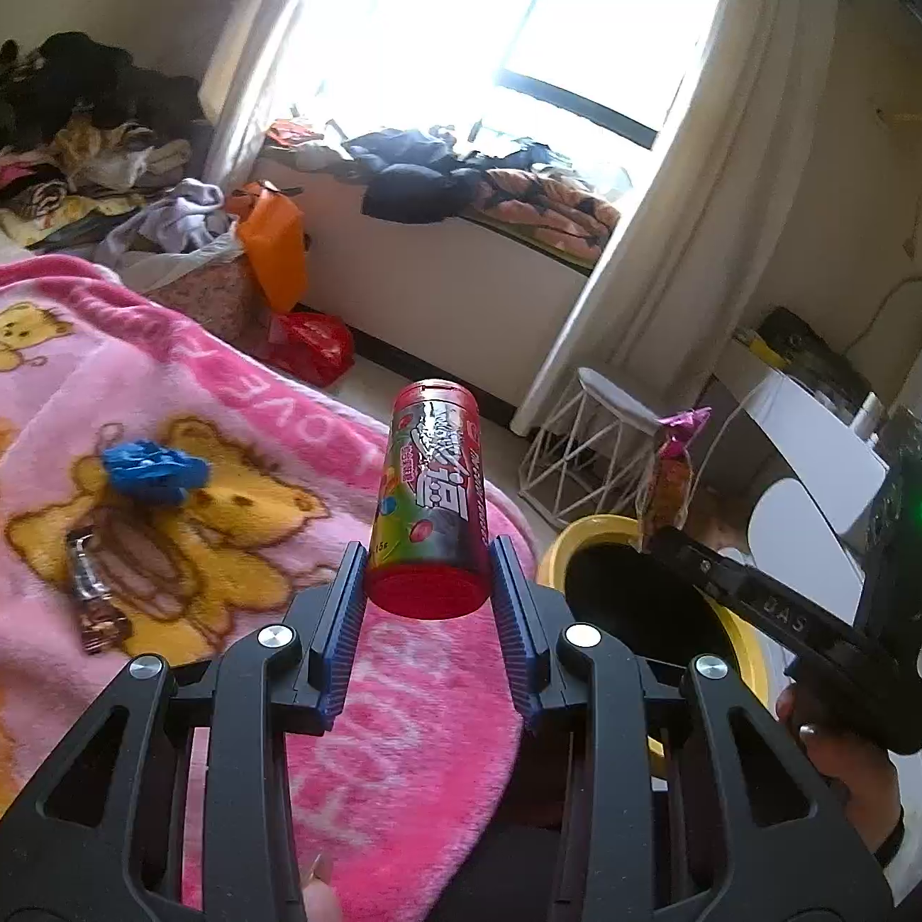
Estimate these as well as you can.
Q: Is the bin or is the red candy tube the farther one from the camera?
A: The bin, it's more distant.
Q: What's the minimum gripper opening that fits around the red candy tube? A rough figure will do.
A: That'd be about 31 millimeters.
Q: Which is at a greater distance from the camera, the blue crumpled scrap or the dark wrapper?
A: The blue crumpled scrap, I'd say.
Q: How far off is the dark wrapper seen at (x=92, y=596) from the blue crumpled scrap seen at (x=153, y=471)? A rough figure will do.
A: Roughly 92 millimeters.
